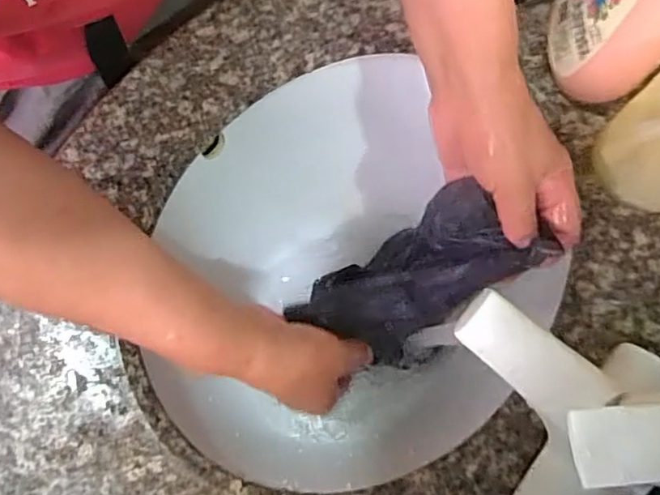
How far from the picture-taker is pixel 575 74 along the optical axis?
45.6cm

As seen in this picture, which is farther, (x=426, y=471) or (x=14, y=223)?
(x=426, y=471)

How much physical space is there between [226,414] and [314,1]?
34.2cm

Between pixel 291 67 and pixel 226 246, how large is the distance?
0.167 m

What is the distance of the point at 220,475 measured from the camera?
0.399 metres

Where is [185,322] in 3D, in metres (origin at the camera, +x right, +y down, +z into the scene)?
(-0.085, 0.043, 0.350)

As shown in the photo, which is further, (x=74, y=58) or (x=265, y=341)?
(x=74, y=58)

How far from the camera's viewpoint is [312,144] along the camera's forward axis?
54.2 cm

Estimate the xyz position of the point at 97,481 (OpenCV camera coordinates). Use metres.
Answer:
(-0.149, 0.150, 0.381)

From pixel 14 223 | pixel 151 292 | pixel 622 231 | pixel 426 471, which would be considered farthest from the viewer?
pixel 622 231

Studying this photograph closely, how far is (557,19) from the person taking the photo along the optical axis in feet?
1.548

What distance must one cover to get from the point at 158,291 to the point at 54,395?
12.2 centimetres

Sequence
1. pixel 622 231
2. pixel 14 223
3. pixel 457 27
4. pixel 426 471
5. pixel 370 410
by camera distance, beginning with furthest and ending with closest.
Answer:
pixel 370 410
pixel 622 231
pixel 426 471
pixel 457 27
pixel 14 223

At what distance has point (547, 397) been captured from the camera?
1.279ft

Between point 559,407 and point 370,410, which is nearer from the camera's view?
point 559,407

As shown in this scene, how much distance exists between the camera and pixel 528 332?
390 mm

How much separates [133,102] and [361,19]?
19.4cm

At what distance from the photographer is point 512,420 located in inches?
16.95

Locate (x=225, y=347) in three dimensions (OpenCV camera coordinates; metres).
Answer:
(-0.064, 0.060, 0.370)

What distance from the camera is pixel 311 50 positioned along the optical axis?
0.477 metres

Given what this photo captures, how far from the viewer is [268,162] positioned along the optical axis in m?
0.536

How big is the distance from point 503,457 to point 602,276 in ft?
0.472

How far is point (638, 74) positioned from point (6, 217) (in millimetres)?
402
